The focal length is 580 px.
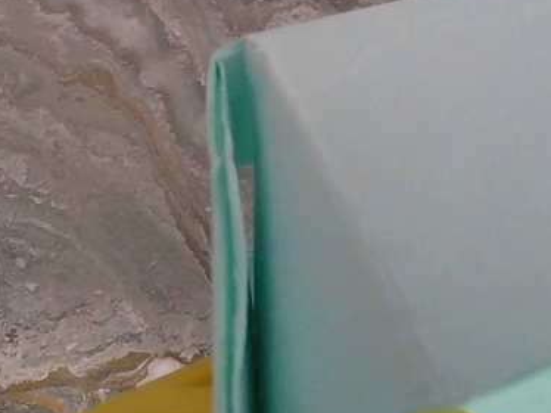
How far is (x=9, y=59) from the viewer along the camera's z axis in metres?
0.155

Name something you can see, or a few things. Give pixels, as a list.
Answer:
- box (488, 185)

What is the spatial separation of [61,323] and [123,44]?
82 millimetres

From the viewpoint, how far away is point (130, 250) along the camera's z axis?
0.538 ft

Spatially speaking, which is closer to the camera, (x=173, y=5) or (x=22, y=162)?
(x=22, y=162)

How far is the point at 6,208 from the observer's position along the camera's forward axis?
15.2 centimetres

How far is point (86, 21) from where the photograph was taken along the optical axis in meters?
0.165

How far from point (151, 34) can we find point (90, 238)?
0.064 m

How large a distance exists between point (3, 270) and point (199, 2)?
3.90 inches

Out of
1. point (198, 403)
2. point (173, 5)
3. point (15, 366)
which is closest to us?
point (198, 403)

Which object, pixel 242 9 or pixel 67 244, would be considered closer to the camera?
pixel 67 244

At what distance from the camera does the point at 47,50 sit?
160 mm

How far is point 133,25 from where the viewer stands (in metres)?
0.171

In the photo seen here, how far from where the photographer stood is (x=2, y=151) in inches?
6.01

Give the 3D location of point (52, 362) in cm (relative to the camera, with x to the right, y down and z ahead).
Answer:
(-5.9, 4.1, 15.3)

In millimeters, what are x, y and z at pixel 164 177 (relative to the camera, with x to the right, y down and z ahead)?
(-33, -9, 170)

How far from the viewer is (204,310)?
17.1 centimetres

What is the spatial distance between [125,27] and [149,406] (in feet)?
0.420
